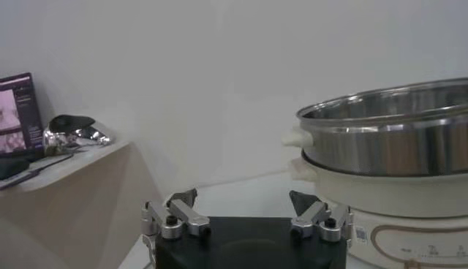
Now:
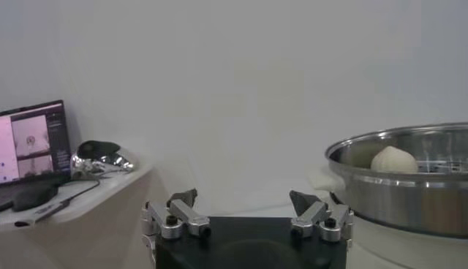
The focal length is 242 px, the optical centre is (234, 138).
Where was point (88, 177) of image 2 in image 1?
[63, 152]
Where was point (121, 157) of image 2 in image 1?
[97, 131]
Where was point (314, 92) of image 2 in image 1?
[292, 61]
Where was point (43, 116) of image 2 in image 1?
[10, 91]
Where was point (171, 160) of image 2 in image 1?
[150, 134]
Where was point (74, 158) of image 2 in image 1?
[46, 134]
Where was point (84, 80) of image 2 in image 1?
[53, 52]
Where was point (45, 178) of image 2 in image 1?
[17, 155]
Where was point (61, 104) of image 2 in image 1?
[29, 77]
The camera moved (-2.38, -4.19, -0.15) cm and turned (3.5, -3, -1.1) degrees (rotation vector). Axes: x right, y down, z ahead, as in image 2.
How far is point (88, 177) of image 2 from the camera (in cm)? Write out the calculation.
Same point in image 1: (63, 152)
Lens distortion: small
Corrected for the turn = (63, 152) rotated by (-3.5, 3, 1.1) degrees = (80, 163)
Shift in y = 163 - 177 = -14 px
Pixels from centre = 163 - 138 = 25 px
Depth = (focal length * move down - pixels from centre * move ahead) / shift = (242 * (-4.19) - 25 * (-0.15)) / (-14) = (-1013.98 - (-3.75)) / (-14) = -1010.23 / (-14) = 72.2 cm
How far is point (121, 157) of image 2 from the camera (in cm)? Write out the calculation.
Same point in image 1: (97, 131)
Lens distortion: small
Corrected for the turn = (97, 131) rotated by (-3.5, 3, 1.1) degrees = (113, 143)
Shift in y = 143 - 157 = -14 px
Pixels from centre = 143 - 138 = 5 px
Depth = (focal length * move down - pixels from centre * move ahead) / shift = (242 * (-4.19) - 5 * (-0.15)) / (-14) = (-1013.98 - (-0.75)) / (-14) = -1013.23 / (-14) = 72.4 cm
